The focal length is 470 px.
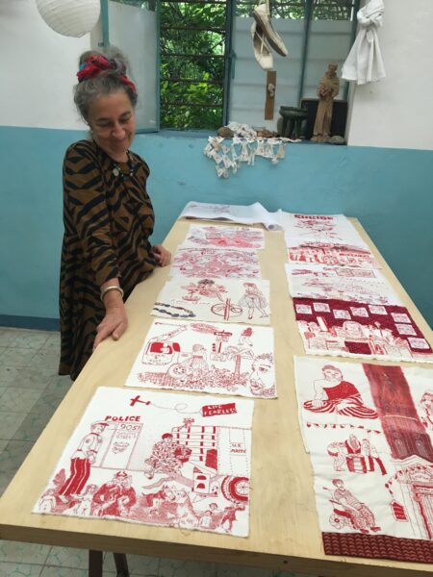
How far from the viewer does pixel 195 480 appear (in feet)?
2.55

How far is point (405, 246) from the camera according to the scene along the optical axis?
2.53 m

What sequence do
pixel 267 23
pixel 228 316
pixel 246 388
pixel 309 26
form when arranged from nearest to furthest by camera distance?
pixel 246 388 < pixel 228 316 < pixel 267 23 < pixel 309 26

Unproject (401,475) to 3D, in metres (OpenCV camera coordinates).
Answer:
(0.32, 0.32, 0.81)

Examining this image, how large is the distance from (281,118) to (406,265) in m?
1.05

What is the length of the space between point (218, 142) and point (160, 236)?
635mm

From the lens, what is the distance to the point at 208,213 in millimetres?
2266

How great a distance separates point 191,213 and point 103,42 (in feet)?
3.17

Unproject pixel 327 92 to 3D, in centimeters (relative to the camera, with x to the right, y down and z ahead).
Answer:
(55, -97, 232)

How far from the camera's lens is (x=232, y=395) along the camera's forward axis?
0.99 meters

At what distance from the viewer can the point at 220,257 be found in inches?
70.6

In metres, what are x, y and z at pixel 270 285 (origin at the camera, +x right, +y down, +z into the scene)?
(0.18, -0.01, 1.56)

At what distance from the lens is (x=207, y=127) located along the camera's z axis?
294 cm

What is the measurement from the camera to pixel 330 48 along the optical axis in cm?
269

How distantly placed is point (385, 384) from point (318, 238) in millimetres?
1074

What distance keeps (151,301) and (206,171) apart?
1.23 m

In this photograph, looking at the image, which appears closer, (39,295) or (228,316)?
(228,316)

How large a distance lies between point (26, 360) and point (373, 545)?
7.65ft

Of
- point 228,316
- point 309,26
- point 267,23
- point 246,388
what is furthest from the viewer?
point 309,26

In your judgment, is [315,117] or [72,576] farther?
[315,117]

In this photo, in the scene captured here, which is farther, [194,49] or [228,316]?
[194,49]

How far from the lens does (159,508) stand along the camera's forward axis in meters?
0.73

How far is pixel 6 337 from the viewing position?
2844 millimetres
